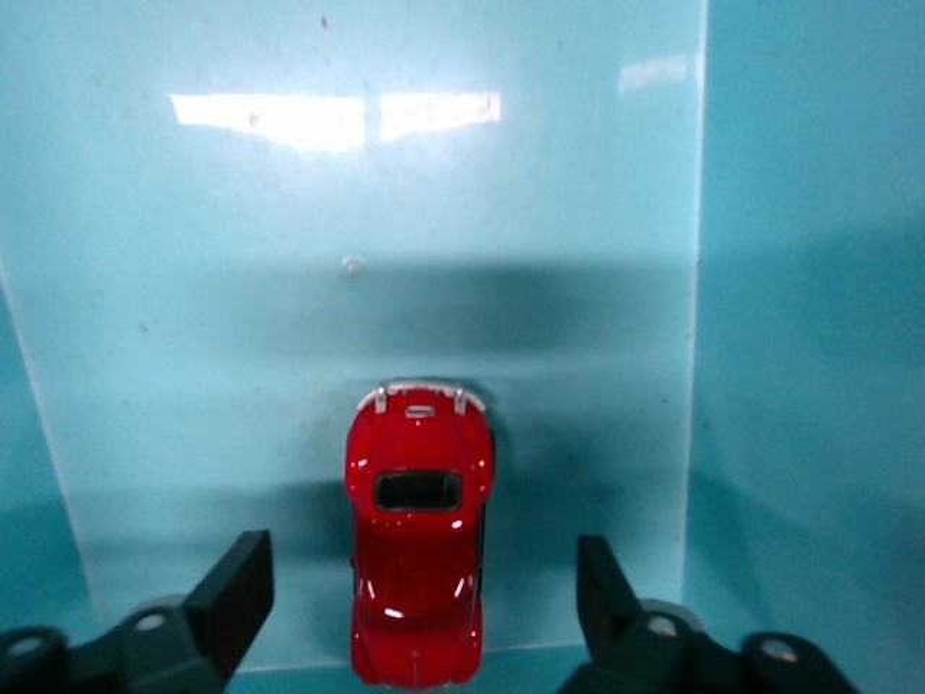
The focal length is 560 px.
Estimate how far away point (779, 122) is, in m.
0.141
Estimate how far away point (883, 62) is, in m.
0.113
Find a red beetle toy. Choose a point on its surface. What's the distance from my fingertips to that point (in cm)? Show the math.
Where the fingertips would meet: at (429, 552), depth ≈ 16.4 cm
Red beetle toy: at (419, 473), depth ≈ 16.0 cm
Forward = object depth - fingertip depth = 16.0 - 16.4 = -0.4 cm
Right of the fingertips ≈ -0.2 cm
Down from the fingertips ≈ -2.4 cm
Total distance = sqrt(forward^2 + right^2 + down^2) = sqrt((-0.4)^2 + (-0.2)^2 + (-2.4)^2) = 2.4 cm
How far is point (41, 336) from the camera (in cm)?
17.6
